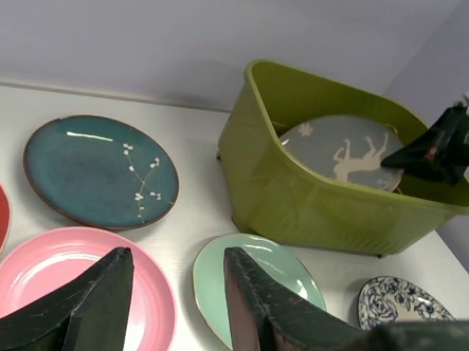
Where is the teal plate located at (277, 260) relative to the blue plate located at (96, 168) in the image, left or right?
(a) left (b) right
Answer: b
To place the blue-and-white plate located at (388, 298) at the teal plate located at (277, 260), which direction across the image would it travel, left or right?
(a) right (b) left
Answer: b
Quick one: the blue plate located at (96, 168) narrower than 33 cm?
(a) No (b) Yes
Answer: b
For moving the blue plate located at (96, 168) to the teal plate located at (277, 260), state the direction in the image: up or down.
(a) up (b) down
Answer: b
